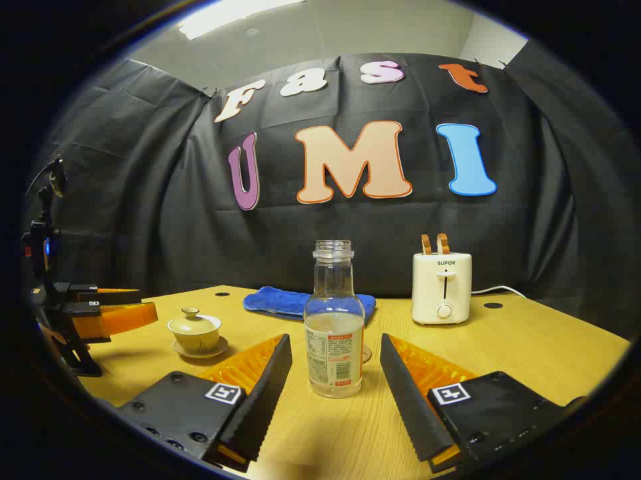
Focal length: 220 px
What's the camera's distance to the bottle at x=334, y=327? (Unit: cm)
About 17.2 cm.

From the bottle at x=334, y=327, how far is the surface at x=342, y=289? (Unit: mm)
They're about 41 mm apart.

